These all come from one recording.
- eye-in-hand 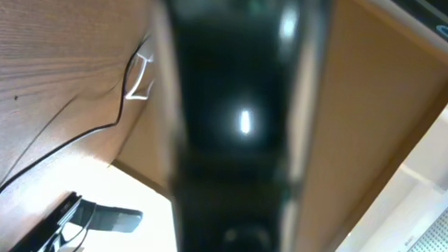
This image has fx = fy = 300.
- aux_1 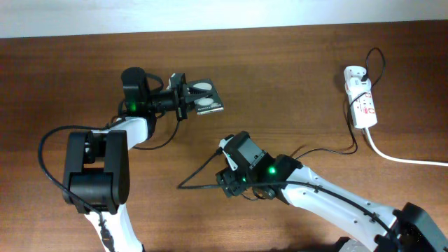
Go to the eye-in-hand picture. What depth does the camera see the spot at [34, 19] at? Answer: ~21.7 centimetres
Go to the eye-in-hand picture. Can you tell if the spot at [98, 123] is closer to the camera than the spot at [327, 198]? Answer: Yep
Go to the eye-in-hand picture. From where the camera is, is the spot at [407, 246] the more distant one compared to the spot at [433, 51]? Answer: Yep
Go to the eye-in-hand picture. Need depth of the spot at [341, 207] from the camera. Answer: ~98.8 centimetres
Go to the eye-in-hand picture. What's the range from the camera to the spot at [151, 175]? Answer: ~95.6 centimetres
